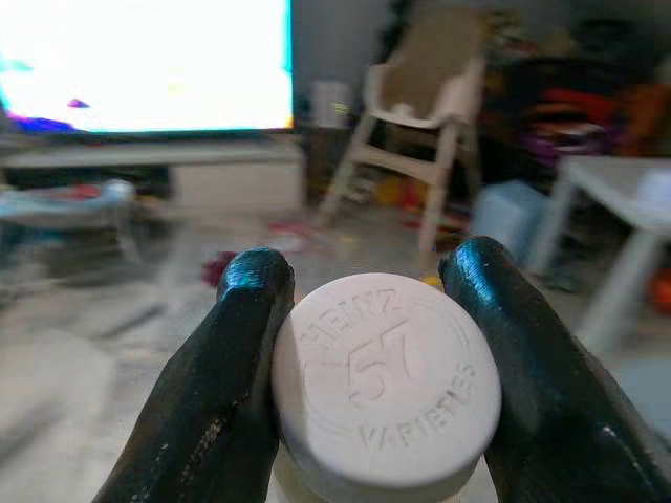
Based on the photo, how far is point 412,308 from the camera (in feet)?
0.243

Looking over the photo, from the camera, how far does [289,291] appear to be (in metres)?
0.080

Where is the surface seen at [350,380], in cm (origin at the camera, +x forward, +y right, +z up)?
(6.5, 0.2, -2.1)

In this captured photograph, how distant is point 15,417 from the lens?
967 millimetres

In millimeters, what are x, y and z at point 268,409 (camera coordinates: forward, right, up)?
(66, -11, -26)

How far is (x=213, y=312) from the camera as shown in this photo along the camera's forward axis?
68 mm

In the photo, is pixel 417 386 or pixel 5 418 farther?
pixel 5 418

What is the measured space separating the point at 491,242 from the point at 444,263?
1.2 centimetres

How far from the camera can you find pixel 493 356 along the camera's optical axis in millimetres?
69

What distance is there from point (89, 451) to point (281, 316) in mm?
1079

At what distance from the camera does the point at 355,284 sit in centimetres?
7.8

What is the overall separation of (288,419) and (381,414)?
0.045 ft

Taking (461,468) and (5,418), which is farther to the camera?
(5,418)

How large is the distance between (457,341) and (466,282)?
1.3 cm

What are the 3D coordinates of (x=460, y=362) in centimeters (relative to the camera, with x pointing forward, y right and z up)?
(6.7, 2.0, -1.9)

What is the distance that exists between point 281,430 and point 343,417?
0.033ft

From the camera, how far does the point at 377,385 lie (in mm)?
65

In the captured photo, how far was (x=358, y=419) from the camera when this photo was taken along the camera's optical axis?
0.202ft

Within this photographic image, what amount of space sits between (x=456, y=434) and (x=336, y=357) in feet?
0.069

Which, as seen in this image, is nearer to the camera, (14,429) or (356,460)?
(356,460)

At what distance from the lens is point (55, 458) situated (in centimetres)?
90.0
